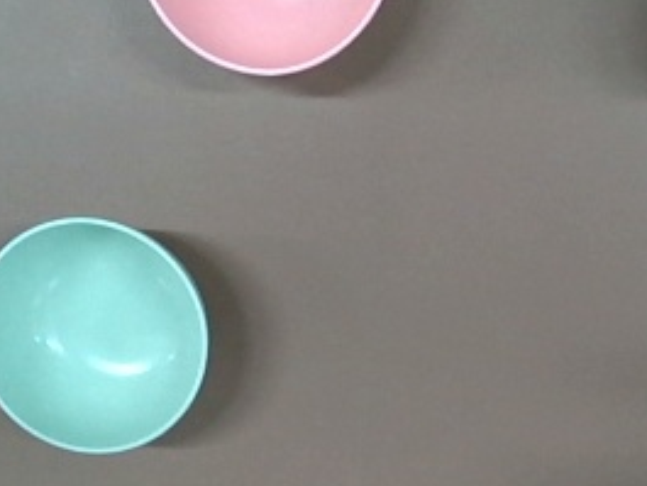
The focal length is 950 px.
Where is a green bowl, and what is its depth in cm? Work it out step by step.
Pixel: (91, 321)
Edge pixels: (89, 218), (89, 453)
Apparent span = 453 - 218 = 235 px
Real span ≈ 13.5 cm
Distance from the camera = focal length · real span / apparent span = 950 · 13.5 / 235 = 54.6 cm
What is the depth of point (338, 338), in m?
0.573
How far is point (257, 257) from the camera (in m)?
0.567
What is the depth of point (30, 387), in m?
0.553
